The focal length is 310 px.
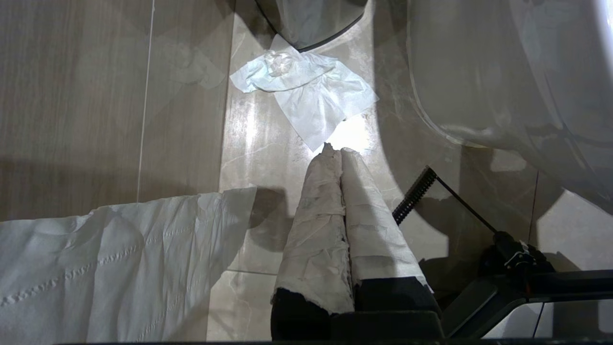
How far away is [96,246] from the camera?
0.398ft

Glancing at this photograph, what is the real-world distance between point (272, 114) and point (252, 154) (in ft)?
0.285

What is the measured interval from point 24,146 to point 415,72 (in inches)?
23.21

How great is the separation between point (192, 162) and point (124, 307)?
0.352m

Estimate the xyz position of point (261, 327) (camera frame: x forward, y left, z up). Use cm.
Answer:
(62.9, 9.7, -30.7)

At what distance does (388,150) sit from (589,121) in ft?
1.353

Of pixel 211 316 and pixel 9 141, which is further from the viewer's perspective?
pixel 211 316

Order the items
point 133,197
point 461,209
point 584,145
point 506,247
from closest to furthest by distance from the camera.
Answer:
point 584,145
point 133,197
point 506,247
point 461,209

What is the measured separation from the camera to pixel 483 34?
1.231 feet

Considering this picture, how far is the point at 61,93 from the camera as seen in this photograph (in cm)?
23.3

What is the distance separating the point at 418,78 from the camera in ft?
1.950

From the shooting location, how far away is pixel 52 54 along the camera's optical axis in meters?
0.222

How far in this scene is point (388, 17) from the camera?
2.021 ft

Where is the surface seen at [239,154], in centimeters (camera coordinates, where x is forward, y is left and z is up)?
(61.2, 13.6, 4.2)

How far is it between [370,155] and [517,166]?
11.82 inches

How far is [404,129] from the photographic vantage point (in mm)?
620

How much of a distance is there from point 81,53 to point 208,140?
0.969ft

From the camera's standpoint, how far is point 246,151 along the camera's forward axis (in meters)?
0.612

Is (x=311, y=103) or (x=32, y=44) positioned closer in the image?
(x=32, y=44)

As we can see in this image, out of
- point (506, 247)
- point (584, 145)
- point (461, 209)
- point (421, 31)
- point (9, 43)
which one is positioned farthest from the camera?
point (461, 209)

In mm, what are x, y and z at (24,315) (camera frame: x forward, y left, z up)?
(94, 87, -43)

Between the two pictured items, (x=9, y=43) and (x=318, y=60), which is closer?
(x=9, y=43)

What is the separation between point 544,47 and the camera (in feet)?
0.787
